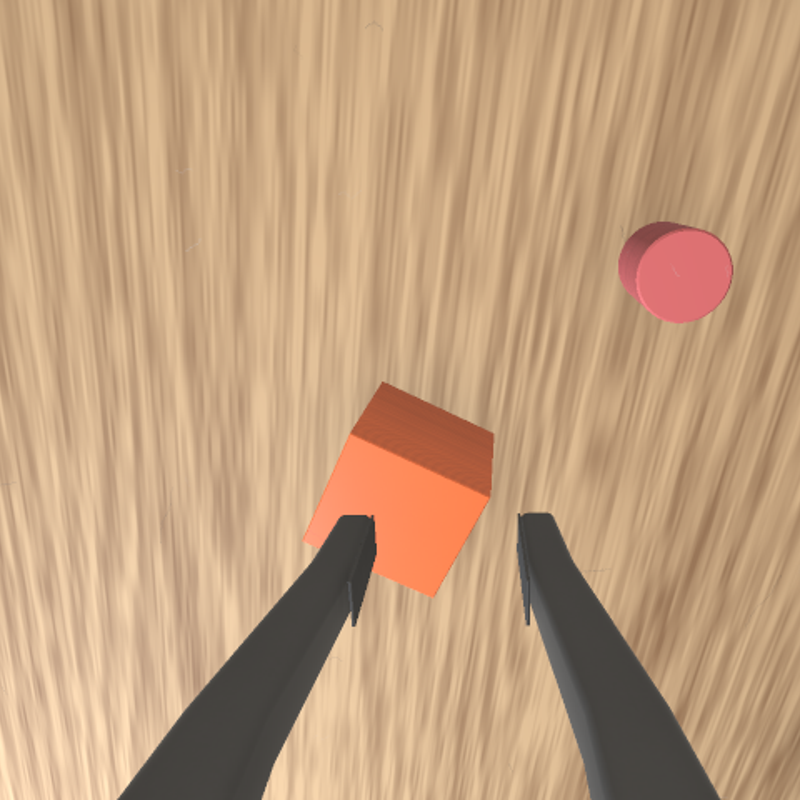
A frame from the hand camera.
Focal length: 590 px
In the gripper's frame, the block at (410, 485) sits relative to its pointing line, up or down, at 1.0 cm up.
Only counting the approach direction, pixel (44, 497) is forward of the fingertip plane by 6.4 cm.
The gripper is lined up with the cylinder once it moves 6.1 cm right and 6.8 cm up.
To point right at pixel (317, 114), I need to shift 4.0 cm left and 11.1 cm up.
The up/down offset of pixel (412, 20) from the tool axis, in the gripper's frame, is 13.5 cm up.
